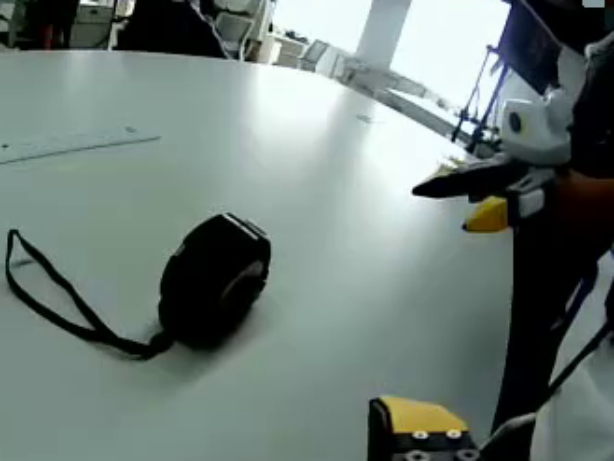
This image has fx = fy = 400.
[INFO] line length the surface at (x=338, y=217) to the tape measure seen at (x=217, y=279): 32.6 centimeters
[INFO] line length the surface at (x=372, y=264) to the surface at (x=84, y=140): 40.7 centimeters
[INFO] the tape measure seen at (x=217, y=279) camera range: 25.3 centimeters
